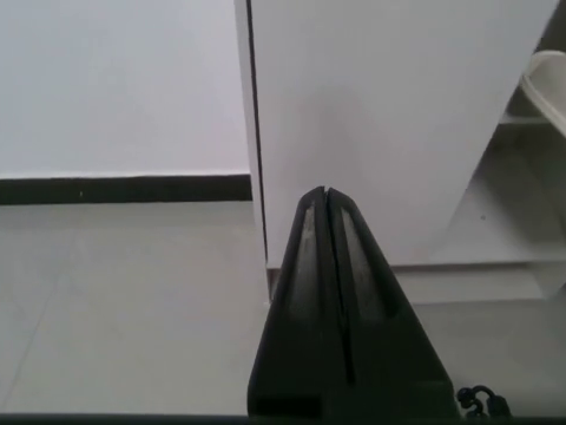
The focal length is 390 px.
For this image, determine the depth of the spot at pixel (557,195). 658 millimetres
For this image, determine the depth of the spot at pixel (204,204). 859 millimetres
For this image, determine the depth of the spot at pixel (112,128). 734 millimetres
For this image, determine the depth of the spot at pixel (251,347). 665 millimetres
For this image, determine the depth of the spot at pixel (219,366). 645 millimetres
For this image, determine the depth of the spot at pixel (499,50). 347 millimetres
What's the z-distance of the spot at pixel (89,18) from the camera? 597 millimetres
